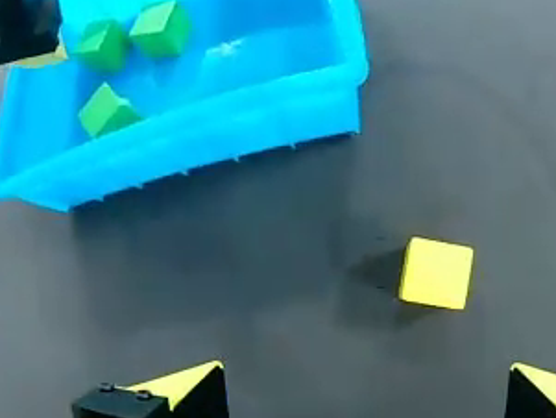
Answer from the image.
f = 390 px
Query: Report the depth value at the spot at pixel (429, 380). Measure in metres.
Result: It's about 0.183 m away.
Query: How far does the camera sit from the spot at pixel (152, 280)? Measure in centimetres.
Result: 23.3 cm from the camera.
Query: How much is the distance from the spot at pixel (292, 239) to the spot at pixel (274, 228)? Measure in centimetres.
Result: I'd say 1.3 cm.
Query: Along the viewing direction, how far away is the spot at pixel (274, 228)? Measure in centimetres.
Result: Approximately 22.1 cm.
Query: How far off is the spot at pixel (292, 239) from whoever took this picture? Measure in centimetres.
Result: That's 21.7 cm.
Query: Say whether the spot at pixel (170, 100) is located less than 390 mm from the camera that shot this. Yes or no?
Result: yes
